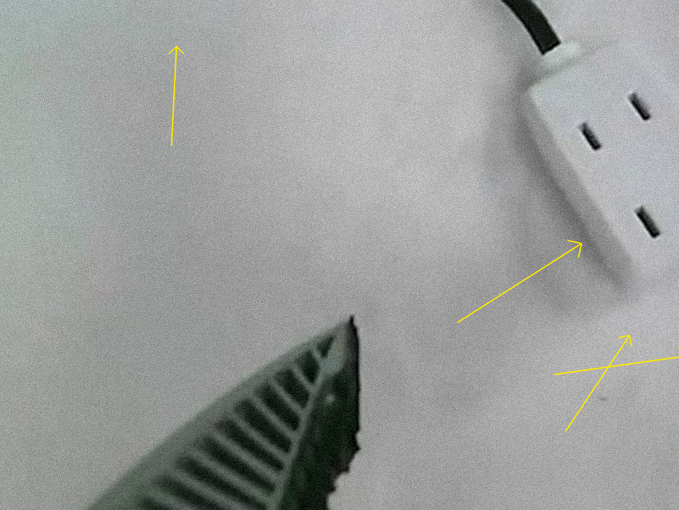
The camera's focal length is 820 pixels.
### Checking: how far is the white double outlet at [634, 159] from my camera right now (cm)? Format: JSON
{"result_cm": 16.6}

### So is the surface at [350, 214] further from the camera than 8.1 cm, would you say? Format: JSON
{"result": true}

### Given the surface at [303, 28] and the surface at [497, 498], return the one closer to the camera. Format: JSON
{"result": "surface at [497, 498]"}

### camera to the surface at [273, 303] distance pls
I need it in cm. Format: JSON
{"result_cm": 19.9}

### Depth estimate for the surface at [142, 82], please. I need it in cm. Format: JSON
{"result_cm": 23.0}

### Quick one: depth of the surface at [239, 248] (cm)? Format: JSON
{"result_cm": 20.6}

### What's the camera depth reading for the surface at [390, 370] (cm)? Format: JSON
{"result_cm": 18.6}

